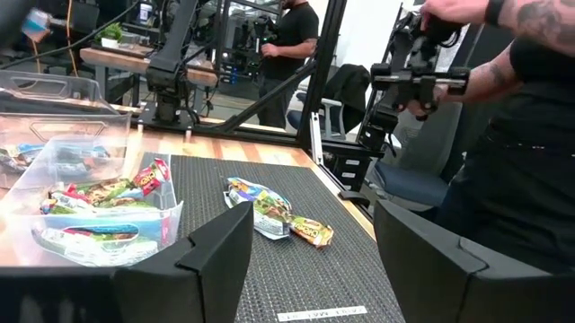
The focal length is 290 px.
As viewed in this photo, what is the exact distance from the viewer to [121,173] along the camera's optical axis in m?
0.478

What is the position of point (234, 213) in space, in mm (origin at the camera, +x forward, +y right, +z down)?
(93, -18, 16)

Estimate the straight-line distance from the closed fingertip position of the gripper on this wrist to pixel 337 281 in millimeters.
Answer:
282

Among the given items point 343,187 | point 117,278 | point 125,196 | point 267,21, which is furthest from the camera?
point 267,21

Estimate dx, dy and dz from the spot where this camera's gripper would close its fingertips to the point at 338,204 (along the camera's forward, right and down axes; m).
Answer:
(0.448, 0.083, 0.057)

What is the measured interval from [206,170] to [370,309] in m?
0.374

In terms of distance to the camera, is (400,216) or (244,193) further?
(244,193)

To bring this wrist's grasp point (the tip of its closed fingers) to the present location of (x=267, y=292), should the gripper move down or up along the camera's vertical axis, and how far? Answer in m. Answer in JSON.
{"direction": "down", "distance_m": 0.121}

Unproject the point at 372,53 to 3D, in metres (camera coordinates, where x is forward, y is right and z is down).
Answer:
(3.147, 0.900, -1.209)

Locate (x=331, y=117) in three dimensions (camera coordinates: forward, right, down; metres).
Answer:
(2.740, 0.399, -0.447)

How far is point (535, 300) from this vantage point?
0.044 meters

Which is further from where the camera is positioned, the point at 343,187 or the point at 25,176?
the point at 343,187

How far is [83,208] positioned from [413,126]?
7.627 ft

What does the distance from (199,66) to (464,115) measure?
195.2 centimetres

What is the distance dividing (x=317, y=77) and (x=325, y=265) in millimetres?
525

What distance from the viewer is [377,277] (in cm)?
38.2

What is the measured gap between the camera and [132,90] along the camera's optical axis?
10.290 ft

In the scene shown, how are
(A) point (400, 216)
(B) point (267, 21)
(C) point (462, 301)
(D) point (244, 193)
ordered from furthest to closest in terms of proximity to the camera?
(B) point (267, 21), (D) point (244, 193), (A) point (400, 216), (C) point (462, 301)

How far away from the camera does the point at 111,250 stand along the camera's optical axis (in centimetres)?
28.9

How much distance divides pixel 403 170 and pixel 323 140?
1539mm

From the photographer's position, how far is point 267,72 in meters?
2.376

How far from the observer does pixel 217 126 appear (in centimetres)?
74.9

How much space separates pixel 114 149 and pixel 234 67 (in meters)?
2.553

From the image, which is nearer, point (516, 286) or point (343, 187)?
point (516, 286)

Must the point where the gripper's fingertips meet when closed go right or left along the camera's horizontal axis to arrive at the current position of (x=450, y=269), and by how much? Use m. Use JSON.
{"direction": "right", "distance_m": 0.025}

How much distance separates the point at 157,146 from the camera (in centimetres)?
61.5

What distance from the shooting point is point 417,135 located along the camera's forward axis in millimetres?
2272
